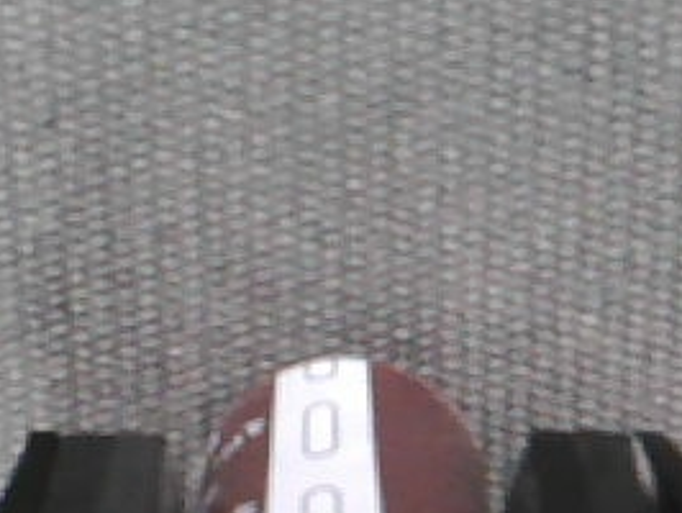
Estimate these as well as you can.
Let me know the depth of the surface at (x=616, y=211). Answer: about 12.2 cm
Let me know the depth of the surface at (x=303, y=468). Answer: about 10.0 cm
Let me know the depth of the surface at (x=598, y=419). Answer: about 12.9 cm
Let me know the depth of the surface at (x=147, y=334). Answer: about 12.7 cm
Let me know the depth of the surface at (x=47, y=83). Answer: about 12.0 cm
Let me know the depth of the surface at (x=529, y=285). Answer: about 12.4 cm
